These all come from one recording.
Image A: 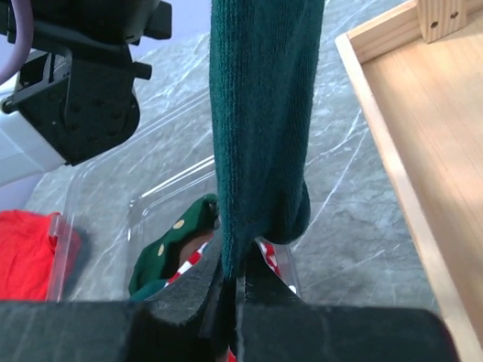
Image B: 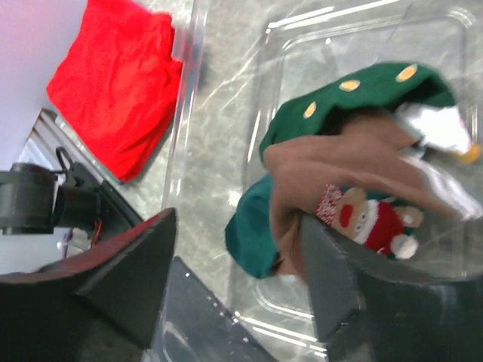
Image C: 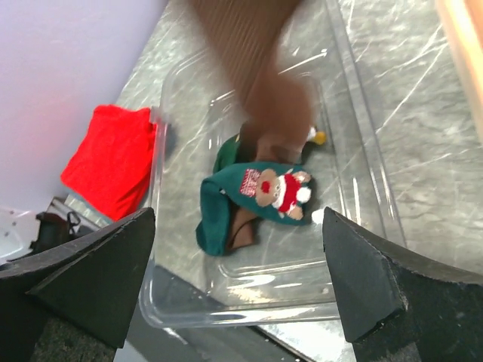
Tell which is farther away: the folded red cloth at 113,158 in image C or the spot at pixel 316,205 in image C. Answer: the folded red cloth at 113,158 in image C
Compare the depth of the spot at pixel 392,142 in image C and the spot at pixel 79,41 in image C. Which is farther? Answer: the spot at pixel 79,41 in image C
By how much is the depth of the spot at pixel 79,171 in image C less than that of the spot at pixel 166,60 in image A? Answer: 5.4 inches
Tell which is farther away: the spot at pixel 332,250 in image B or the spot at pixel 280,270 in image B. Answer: the spot at pixel 280,270 in image B
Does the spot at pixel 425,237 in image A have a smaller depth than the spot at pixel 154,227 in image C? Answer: no
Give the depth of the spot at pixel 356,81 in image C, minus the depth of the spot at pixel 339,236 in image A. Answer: -2.3 inches
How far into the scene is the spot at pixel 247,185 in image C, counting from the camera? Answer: 15.4 inches
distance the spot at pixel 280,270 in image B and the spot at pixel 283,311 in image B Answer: 1.8 inches
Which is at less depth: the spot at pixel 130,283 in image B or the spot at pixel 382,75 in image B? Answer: the spot at pixel 130,283 in image B
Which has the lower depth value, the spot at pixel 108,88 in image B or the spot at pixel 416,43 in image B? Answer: the spot at pixel 416,43 in image B
